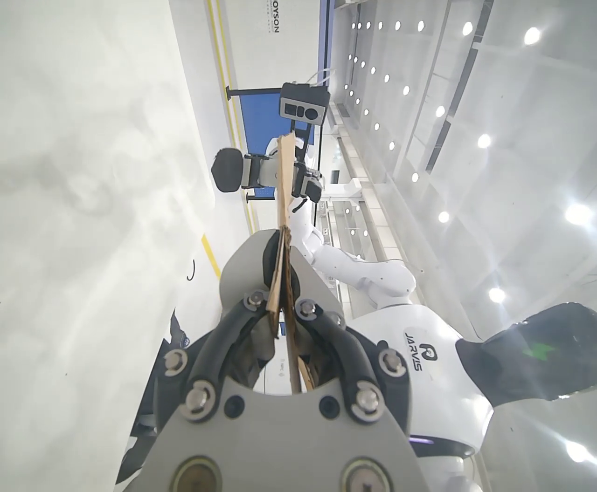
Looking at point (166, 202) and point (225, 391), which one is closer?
point (225, 391)

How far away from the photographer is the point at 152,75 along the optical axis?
0.38 metres

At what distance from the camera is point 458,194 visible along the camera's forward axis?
3.82m

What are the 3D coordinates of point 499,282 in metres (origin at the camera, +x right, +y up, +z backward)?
(3.255, -0.493, -3.212)

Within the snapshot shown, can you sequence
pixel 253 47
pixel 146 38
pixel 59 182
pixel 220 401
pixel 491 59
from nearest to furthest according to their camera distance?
pixel 220 401
pixel 59 182
pixel 146 38
pixel 253 47
pixel 491 59

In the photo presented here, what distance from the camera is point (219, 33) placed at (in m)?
2.19

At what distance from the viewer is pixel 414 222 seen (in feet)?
16.11

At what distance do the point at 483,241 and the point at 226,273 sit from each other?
4.60 meters

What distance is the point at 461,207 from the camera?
12.344 feet

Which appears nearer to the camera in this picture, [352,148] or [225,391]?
[225,391]

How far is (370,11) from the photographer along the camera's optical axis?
17.268 feet

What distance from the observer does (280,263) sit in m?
0.11

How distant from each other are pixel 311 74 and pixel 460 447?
311.4 centimetres

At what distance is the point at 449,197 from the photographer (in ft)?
13.13

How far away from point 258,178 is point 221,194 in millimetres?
2327

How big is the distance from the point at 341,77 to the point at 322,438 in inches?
329.76

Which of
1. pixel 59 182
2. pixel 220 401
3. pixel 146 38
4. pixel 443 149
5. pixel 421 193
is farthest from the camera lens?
pixel 421 193

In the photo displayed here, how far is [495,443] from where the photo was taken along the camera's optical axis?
9.448 ft

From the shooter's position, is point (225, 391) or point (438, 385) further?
point (438, 385)

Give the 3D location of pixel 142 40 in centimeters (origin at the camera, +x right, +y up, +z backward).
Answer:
(-24.0, 35.3, -34.3)

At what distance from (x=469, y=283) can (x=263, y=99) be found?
14.288 ft

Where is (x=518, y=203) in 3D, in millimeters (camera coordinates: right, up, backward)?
(3246, 651, -2882)

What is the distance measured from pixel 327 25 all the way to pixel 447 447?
317.9cm
